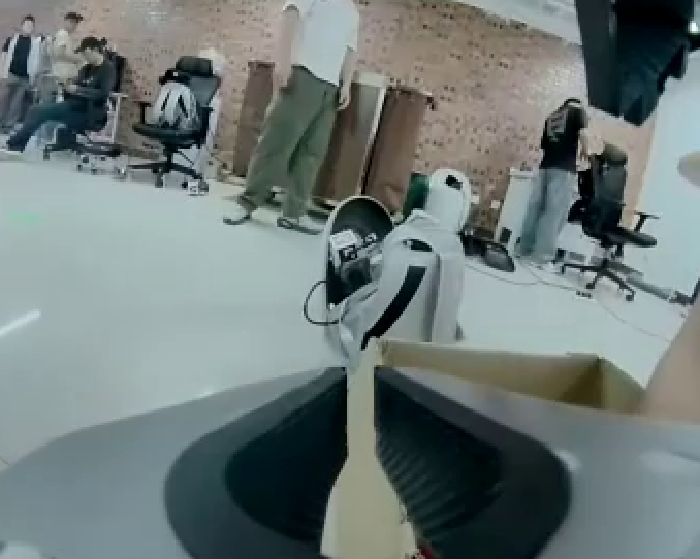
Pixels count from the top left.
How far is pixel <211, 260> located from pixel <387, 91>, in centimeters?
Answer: Close to 156.5 cm.
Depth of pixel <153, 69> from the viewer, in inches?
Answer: It's 119.6 in away.
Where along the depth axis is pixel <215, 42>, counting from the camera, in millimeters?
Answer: Approximately 2874 mm.
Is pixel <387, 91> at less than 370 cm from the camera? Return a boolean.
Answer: True
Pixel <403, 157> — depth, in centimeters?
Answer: That's 202.9 cm.
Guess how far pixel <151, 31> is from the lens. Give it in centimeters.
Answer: Roughly 285.2 cm from the viewpoint.
